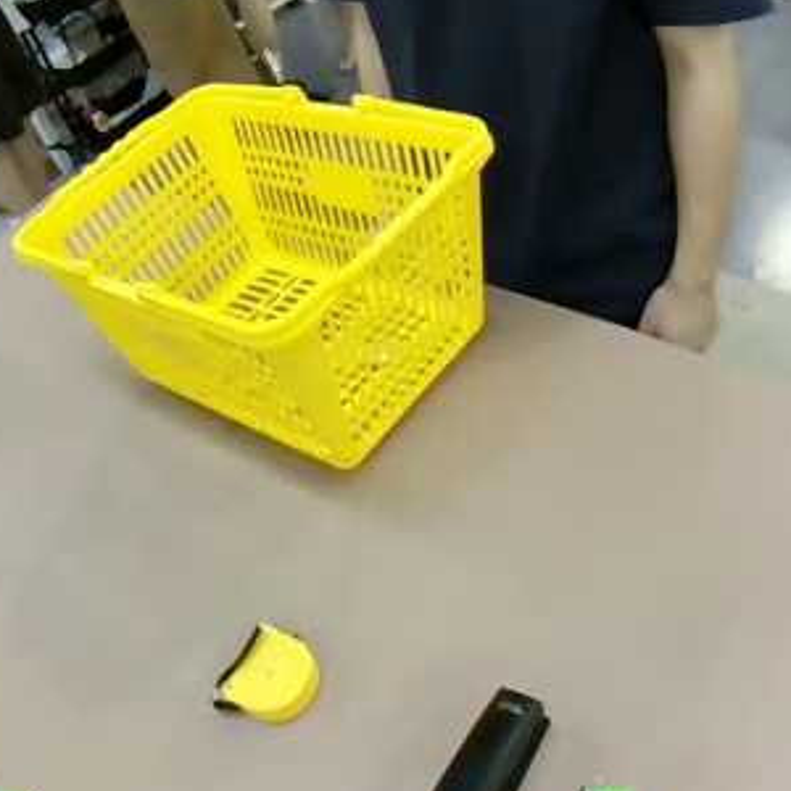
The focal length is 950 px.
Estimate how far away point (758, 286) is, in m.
1.96
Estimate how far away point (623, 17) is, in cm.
74.7
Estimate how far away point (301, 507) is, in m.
0.74
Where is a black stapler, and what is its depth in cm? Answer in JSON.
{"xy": [481, 787], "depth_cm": 51.3}
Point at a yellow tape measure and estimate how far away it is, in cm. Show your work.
Pixel: (267, 673)
Opposite edges: (232, 660), (316, 698)
Apparent size = sqrt((316 - 232)^2 + (698 - 660)^2) = 92 px
Real size ≈ 6.3 cm
Depth = focal length * real size / apparent size = 950 * 6.3 / 92 = 65.1 cm
